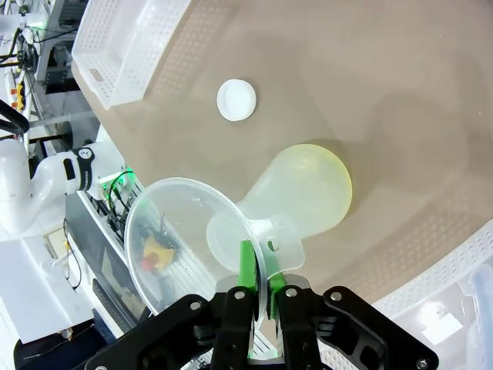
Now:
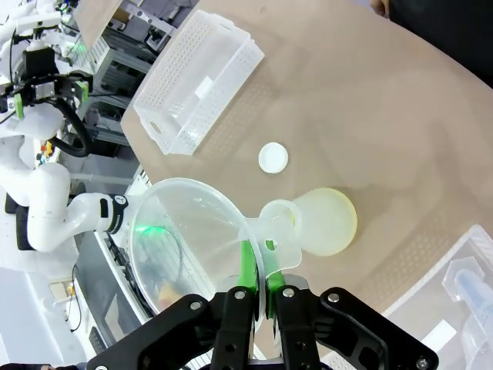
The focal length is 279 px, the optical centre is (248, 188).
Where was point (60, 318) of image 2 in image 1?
[61, 279]
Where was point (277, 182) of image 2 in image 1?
[245, 131]
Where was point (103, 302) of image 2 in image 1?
[96, 255]
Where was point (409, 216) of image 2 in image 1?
[422, 188]
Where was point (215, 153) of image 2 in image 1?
[167, 95]
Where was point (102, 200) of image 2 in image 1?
[65, 161]
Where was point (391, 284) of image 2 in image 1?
[393, 268]
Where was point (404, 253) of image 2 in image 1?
[412, 235]
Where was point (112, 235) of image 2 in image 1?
[87, 191]
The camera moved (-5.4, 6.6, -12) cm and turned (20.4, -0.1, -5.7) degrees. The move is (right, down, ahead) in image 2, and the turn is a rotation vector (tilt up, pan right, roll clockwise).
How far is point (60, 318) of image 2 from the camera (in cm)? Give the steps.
In image 1: (61, 279)
Lens distortion: too large to triangulate
Depth by eye ≈ 93.6 cm
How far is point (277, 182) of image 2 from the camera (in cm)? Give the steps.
In image 1: (245, 131)
Lens distortion: small
Without the rotation = (245, 131) rotated by (-20.4, 0.1, 5.7) degrees = (246, 231)
Parallax in y = 231 - 182 = 49 px
Pixels from centre = 231 - 188 = 43 px
Depth = (focal length · move down - pixels from centre · move ahead) / parallax = (279 · 6.6 - 43 · (-12)) / 49 = (1841.4 - (-516)) / 49 = 2357.4 / 49 = 48.1 cm
